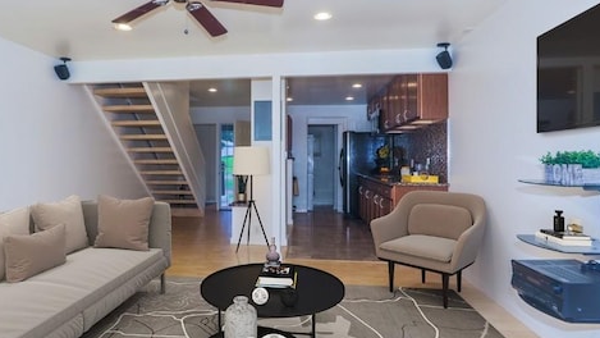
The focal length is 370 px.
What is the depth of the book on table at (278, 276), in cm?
234.8
